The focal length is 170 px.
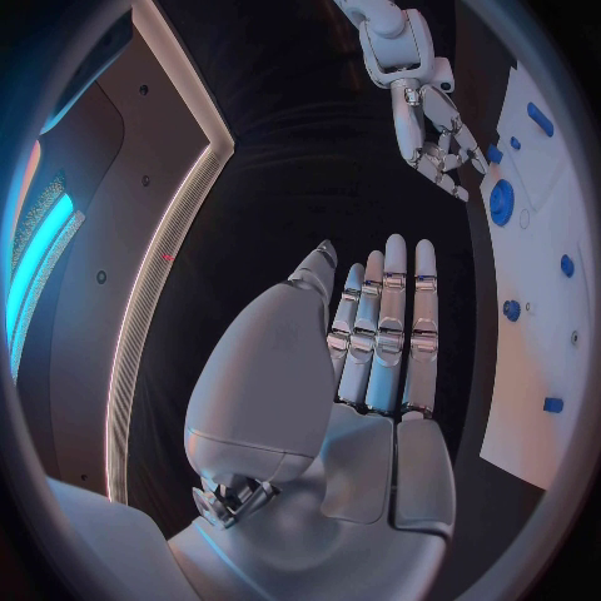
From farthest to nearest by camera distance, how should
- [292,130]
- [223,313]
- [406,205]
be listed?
[292,130] → [223,313] → [406,205]

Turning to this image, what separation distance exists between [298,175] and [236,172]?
0.626m

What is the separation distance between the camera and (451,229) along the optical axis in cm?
56.7

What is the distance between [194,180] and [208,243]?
55.1 cm

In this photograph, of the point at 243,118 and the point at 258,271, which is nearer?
the point at 258,271

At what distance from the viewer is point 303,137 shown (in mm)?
1011

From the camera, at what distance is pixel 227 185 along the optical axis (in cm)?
116.2

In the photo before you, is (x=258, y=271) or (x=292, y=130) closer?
(x=258, y=271)

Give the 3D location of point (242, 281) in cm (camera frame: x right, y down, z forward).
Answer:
(-30.5, -8.2, 83.4)

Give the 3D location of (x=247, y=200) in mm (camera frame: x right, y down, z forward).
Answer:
(-360, -520, 1009)

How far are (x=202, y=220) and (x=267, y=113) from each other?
0.888m

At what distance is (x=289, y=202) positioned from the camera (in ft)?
2.878

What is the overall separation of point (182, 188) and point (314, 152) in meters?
1.043

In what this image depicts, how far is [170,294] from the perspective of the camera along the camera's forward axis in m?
1.041

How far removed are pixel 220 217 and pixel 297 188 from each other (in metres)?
0.564

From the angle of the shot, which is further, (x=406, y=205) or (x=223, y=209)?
(x=223, y=209)

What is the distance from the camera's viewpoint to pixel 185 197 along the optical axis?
109.7 cm

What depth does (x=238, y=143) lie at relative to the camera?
1314 mm

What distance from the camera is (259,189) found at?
3.281 ft

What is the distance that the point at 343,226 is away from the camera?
0.731 meters

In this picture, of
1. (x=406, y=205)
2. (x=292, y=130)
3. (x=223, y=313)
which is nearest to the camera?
(x=406, y=205)

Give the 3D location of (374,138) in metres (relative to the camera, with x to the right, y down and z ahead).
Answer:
(0.439, -0.797, 0.813)

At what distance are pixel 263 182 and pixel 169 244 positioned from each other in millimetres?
843
